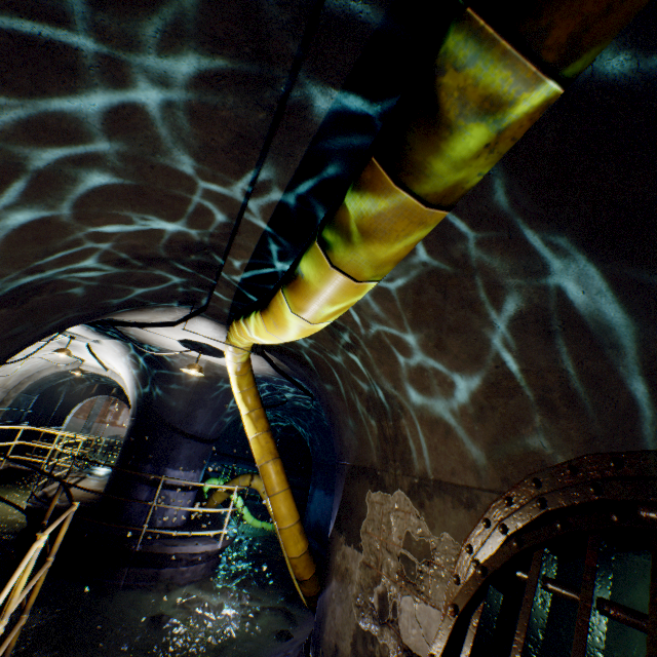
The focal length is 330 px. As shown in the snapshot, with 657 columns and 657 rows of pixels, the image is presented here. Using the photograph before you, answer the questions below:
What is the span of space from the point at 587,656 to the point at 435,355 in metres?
1.98

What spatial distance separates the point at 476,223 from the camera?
207cm

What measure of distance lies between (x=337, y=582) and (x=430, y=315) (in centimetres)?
375

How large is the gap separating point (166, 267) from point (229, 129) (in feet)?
6.61

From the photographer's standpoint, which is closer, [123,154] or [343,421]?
[123,154]

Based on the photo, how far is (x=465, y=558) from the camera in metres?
2.55

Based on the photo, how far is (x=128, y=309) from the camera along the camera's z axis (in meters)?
4.66

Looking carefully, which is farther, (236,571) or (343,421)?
(236,571)

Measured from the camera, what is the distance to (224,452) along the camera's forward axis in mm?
16500

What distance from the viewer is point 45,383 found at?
14125mm

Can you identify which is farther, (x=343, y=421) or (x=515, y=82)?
(x=343, y=421)

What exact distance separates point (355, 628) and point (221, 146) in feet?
16.0

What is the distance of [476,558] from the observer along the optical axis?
241cm

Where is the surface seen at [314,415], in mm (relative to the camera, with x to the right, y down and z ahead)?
(-504, 3152, 11938)

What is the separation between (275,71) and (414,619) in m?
4.35

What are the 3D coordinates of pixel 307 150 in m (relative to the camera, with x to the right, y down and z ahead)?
(-0.12, -1.02, 1.89)

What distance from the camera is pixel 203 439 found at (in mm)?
8844

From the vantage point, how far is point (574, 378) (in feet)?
6.90

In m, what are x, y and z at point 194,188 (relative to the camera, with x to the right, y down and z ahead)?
(-0.98, -1.02, 2.40)

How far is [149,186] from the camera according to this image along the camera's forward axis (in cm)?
230

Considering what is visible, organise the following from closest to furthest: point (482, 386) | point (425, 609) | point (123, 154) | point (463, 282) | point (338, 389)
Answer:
point (123, 154) → point (463, 282) → point (482, 386) → point (425, 609) → point (338, 389)

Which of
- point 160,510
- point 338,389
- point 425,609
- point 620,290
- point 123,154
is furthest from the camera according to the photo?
point 160,510

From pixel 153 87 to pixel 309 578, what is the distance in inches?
261
